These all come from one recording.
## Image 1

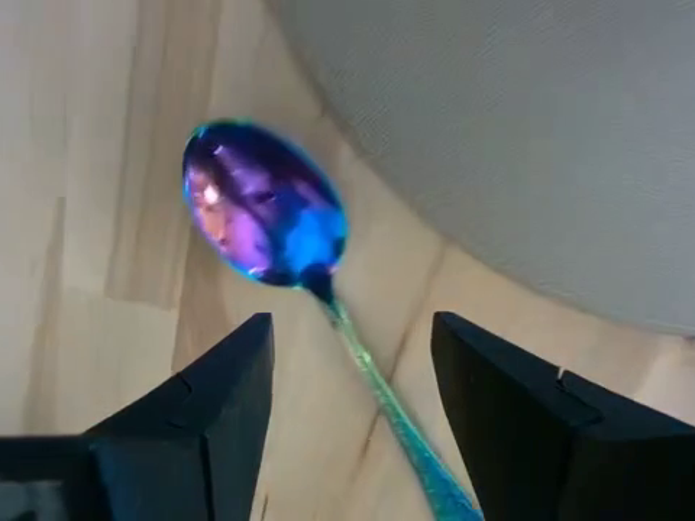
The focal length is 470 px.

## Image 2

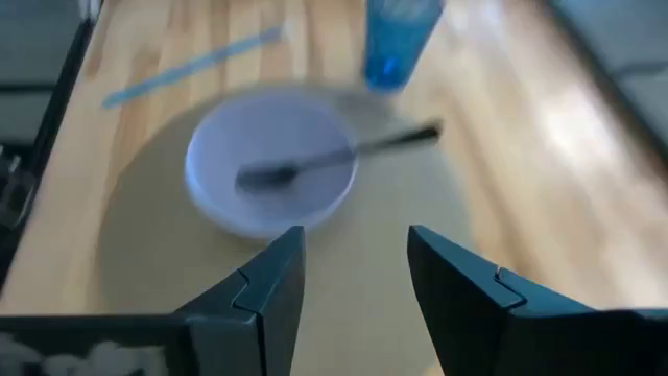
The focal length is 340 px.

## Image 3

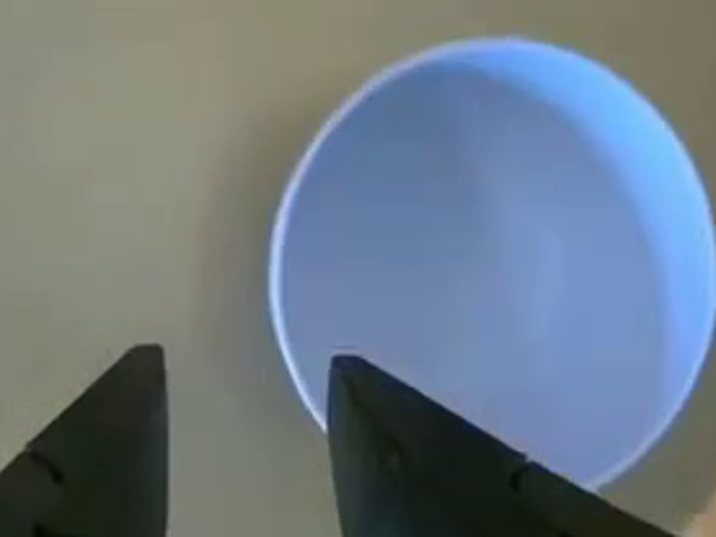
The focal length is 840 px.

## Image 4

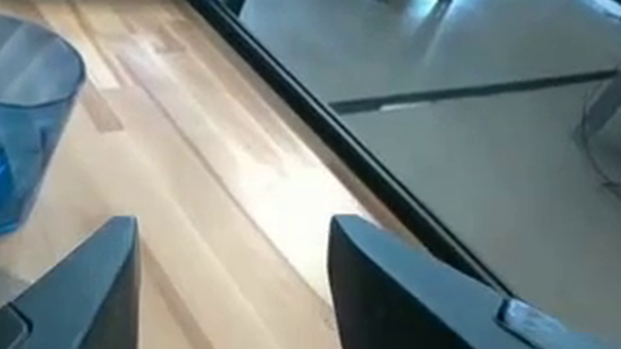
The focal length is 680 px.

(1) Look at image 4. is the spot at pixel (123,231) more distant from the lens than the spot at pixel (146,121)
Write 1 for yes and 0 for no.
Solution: 0
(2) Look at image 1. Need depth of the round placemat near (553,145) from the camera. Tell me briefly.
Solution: Approximately 16.5 cm.
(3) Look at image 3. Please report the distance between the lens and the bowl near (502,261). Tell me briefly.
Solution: 34.4 cm from the camera.
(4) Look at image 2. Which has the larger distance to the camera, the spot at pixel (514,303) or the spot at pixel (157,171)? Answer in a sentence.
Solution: The more distant is the spot at pixel (157,171).
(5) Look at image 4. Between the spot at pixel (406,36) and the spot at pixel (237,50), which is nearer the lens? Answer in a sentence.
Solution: The spot at pixel (237,50) is in front.
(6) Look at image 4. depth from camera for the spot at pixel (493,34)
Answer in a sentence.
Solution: It's about 366.6 cm away.
